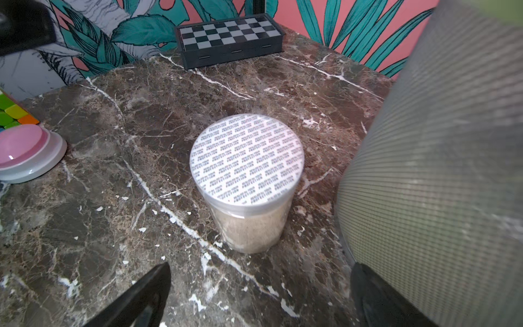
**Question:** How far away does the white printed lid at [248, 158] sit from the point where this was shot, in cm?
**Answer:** 13

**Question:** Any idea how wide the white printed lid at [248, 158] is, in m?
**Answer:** 0.08

